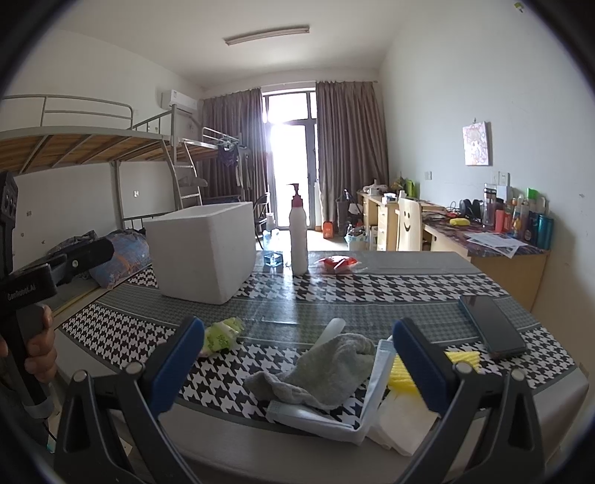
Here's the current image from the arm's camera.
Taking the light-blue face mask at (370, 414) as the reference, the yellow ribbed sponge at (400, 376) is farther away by 2.3 inches.
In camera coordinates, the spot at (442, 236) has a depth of 31.8 inches.
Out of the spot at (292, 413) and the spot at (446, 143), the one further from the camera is the spot at (446, 143).
